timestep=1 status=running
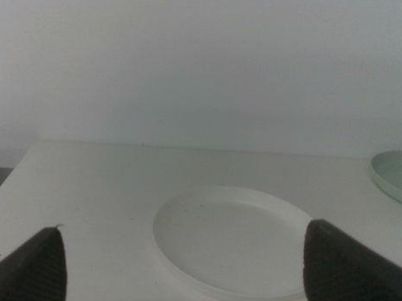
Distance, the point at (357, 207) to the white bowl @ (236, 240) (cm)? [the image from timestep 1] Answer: 19.2 centimeters
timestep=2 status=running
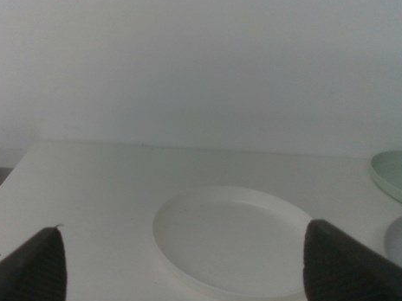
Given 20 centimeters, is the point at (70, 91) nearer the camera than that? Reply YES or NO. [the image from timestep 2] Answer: NO
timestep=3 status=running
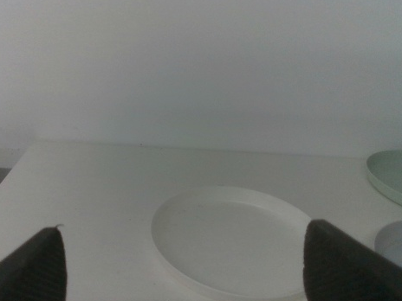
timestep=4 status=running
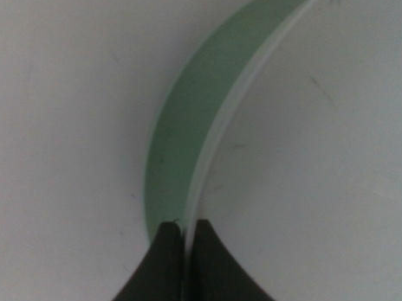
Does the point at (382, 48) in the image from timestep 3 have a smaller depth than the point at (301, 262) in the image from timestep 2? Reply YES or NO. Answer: NO
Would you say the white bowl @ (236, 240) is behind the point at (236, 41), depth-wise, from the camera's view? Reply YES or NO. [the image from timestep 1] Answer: NO
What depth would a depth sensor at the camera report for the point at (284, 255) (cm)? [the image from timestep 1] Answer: 42.4 centimeters
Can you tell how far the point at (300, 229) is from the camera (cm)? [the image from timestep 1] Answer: 46.7 centimeters
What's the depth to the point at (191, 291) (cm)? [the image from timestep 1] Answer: 36.3 centimeters
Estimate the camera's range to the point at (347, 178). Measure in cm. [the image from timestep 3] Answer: 61.3 centimeters
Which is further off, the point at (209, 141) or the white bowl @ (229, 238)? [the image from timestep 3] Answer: The point at (209, 141)
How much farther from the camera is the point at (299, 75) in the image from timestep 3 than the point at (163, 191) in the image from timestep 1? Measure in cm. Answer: 9.3 centimeters
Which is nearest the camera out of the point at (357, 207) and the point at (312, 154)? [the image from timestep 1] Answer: The point at (357, 207)
